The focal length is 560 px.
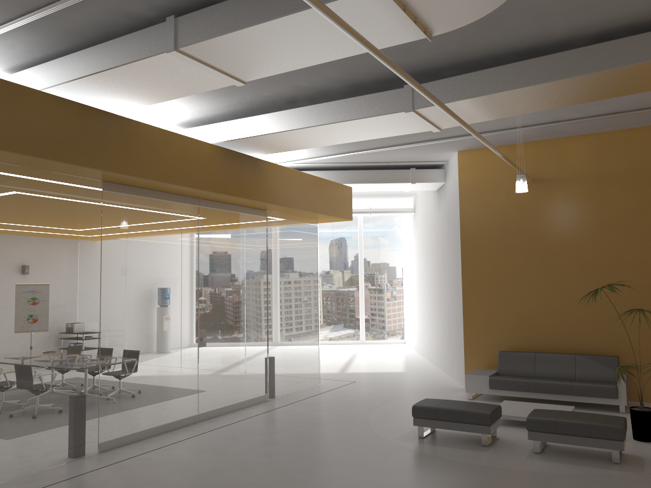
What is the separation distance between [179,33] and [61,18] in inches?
47.6

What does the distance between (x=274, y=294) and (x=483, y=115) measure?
15.8 ft

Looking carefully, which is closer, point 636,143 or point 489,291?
point 636,143

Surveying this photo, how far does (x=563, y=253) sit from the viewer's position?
32.2 ft

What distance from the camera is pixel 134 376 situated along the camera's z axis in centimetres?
724

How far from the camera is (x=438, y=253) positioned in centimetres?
1291

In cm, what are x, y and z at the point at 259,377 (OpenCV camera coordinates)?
(-112, 225, 949)

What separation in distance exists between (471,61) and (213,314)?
509 cm

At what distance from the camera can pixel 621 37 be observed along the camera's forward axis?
5.90 metres

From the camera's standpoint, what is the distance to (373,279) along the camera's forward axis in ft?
61.6

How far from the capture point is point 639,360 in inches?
360

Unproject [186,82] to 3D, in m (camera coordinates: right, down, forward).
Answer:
(-1.46, -1.70, 5.93)

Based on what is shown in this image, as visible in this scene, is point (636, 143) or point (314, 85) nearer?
point (314, 85)

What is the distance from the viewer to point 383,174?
1203cm

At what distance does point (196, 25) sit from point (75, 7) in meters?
1.15

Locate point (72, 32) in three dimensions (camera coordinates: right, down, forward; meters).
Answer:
(-2.52, -2.10, 5.61)

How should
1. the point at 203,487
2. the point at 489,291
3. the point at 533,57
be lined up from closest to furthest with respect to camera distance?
the point at 203,487 < the point at 533,57 < the point at 489,291

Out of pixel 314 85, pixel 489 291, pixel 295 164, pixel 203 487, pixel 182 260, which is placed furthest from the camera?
pixel 295 164

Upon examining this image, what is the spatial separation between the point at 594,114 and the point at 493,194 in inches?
93.4

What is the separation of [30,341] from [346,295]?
43.5 feet

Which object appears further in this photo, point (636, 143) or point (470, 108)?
point (636, 143)

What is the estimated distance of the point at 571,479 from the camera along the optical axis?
5591mm

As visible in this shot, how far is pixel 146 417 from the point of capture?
7.38 m
